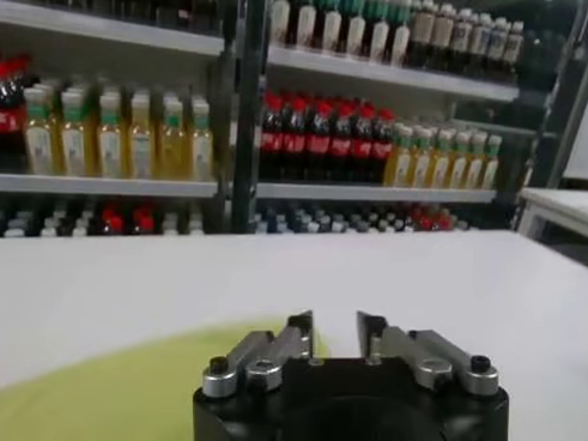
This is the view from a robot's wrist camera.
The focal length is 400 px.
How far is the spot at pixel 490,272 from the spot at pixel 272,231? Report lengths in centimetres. 77.7 cm
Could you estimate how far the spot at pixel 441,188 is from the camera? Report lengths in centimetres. 132.7 cm
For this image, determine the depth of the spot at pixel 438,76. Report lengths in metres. 1.181 m
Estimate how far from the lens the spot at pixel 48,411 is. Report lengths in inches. 11.1 in
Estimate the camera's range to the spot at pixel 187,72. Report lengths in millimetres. 1247 mm
